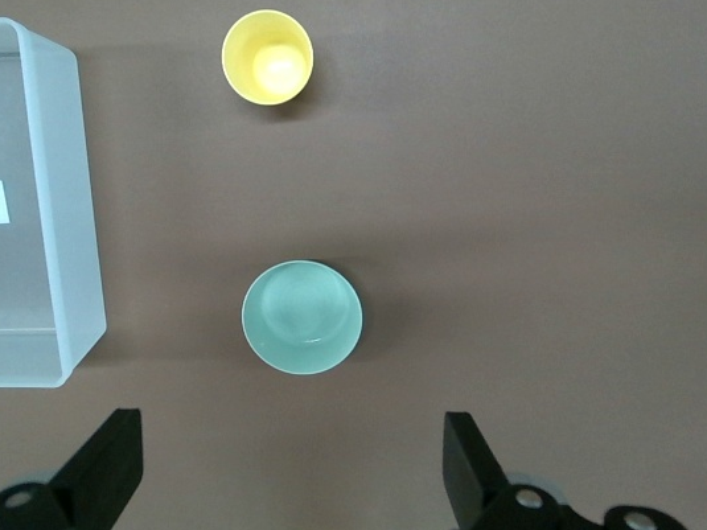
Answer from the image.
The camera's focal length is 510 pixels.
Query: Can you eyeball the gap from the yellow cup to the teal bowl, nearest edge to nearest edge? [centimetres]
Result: 16.2
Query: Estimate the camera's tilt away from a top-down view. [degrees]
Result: 17
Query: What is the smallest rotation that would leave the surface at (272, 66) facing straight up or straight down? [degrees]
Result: 2
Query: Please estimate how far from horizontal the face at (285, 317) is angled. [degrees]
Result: 4
